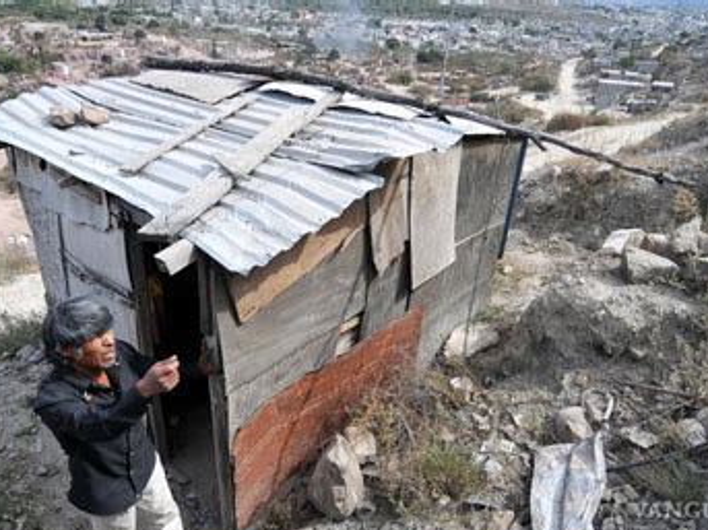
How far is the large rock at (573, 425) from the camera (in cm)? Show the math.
Endpoints: (564, 407), (578, 440)
Real size ≈ 26.2 cm
Size in the image = sqrt((578 - 564)^2 + (440 - 407)^2) = 36 px
Focal length ≈ 550 px
Distance = focal length * real size / size in the image = 550 * 26.2 / 36 = 400.3 cm
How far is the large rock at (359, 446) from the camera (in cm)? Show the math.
Endpoints: (351, 425), (371, 460)
Real size ≈ 30.4 cm
Size in the image = sqrt((371 - 351)^2 + (460 - 425)^2) = 40 px
Distance = focal length * real size / size in the image = 550 * 30.4 / 40 = 418.0 cm
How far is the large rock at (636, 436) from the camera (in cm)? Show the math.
Endpoints: (620, 428), (657, 444)
Real size ≈ 27.6 cm
Size in the image = sqrt((657 - 620)^2 + (444 - 428)^2) = 40 px
Distance = focal length * real size / size in the image = 550 * 27.6 / 40 = 379.5 cm
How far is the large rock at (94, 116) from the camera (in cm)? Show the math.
Endpoints: (78, 115), (110, 115)
Real size ≈ 24.5 cm
Size in the image = 110 - 78 = 32 px
Distance = focal length * real size / size in the image = 550 * 24.5 / 32 = 421.1 cm
